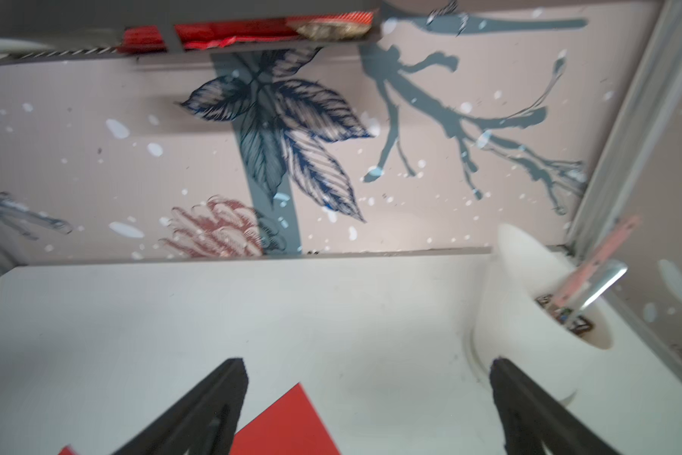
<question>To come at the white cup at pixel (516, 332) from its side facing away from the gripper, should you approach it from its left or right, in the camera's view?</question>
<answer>Right</answer>
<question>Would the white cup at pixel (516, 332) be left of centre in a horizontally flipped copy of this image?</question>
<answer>Yes</answer>
